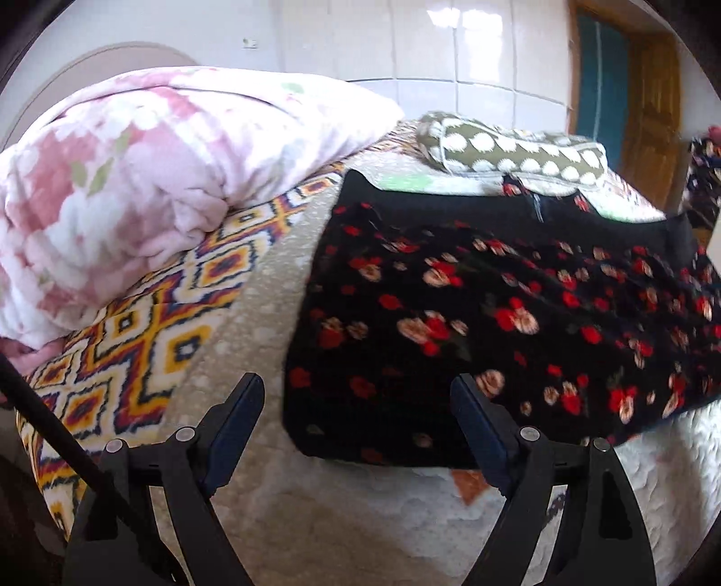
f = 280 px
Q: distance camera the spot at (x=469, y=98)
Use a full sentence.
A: The depth of the spot at (x=469, y=98) is 146.7 centimetres.
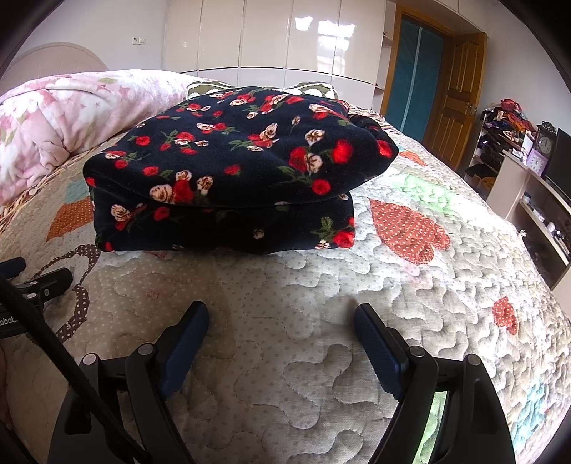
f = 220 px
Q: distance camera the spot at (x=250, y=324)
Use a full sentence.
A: The depth of the spot at (x=250, y=324) is 12.7 centimetres.
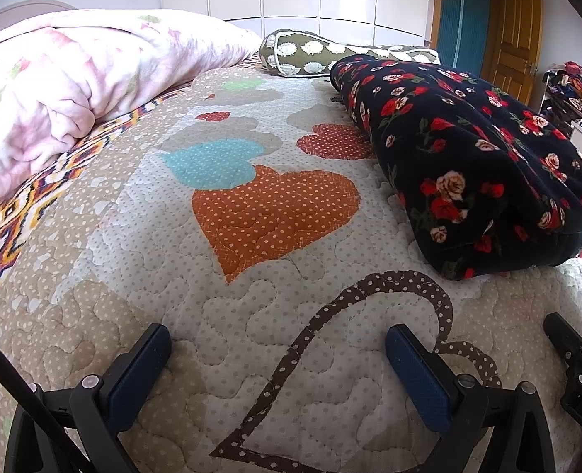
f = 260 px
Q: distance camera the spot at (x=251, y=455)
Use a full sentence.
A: The depth of the spot at (x=251, y=455) is 7.1 centimetres.
